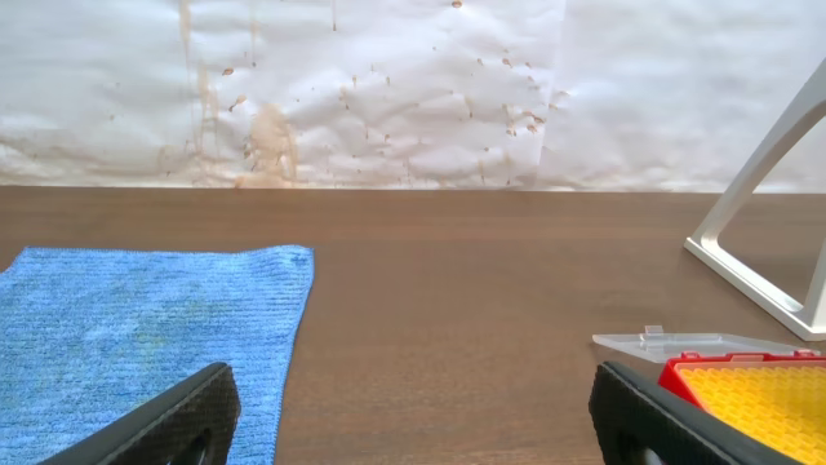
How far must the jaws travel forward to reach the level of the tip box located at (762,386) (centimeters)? 12.0 cm or so.
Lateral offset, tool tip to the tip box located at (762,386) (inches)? Should be 8.0 in right.
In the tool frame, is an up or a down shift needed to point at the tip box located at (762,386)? Shift down.
